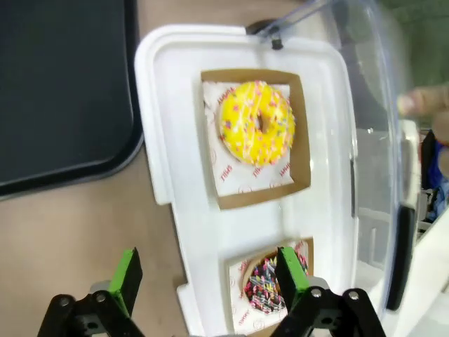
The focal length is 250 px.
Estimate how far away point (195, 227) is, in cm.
27.9
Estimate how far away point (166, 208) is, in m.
0.27
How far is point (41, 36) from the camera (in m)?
0.19
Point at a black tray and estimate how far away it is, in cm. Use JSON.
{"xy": [71, 128], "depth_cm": 22.1}
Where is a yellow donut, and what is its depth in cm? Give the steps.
Position in the image: (256, 126)
Endpoints: (228, 95), (285, 152)
Span in the image = √((285 − 228)² + (152 − 95)²) = 81 px
Physical span ≈ 8.9 cm
Depth = focal length × physical span ÷ span in the image = 250 × 8.9 ÷ 81 = 27.5 cm
